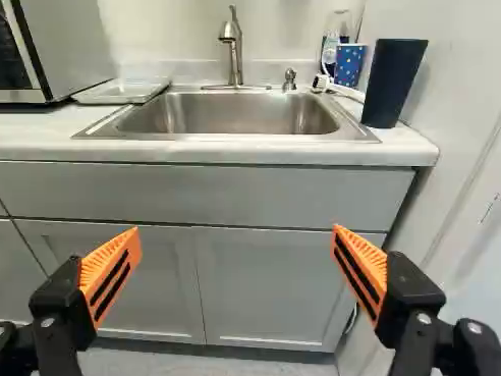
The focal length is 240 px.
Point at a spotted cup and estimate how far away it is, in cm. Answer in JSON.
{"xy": [348, 63], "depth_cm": 76.2}
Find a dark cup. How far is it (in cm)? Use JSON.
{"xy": [394, 76], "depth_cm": 46.7}
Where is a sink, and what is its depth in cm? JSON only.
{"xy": [233, 113], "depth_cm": 88.5}
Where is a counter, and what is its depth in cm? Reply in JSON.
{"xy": [20, 138], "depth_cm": 51.9}
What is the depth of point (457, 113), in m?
0.400
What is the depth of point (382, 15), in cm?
66.3
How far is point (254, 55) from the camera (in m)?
0.933
